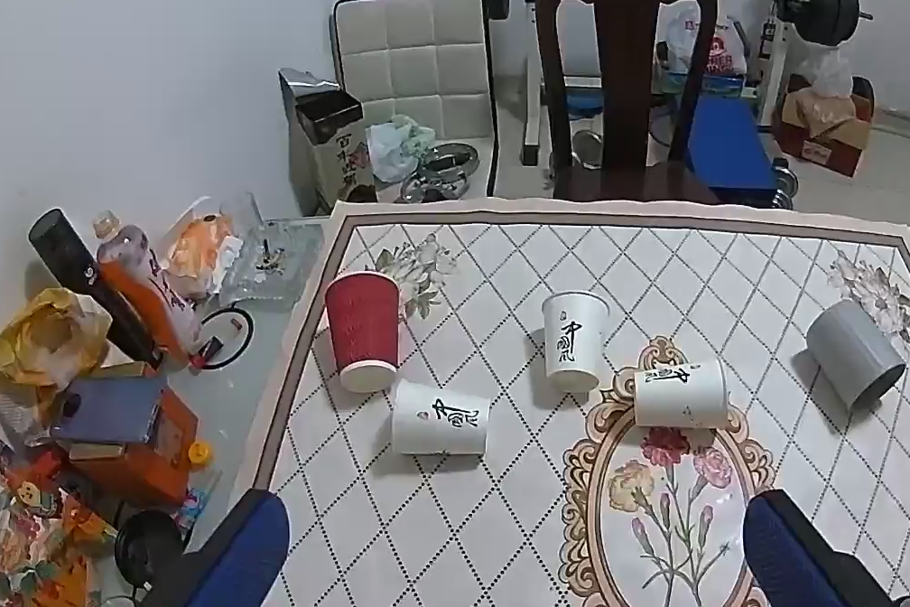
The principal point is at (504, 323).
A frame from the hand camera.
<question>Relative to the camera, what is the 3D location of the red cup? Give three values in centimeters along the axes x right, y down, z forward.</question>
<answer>-15.7, -3.2, 55.9</answer>
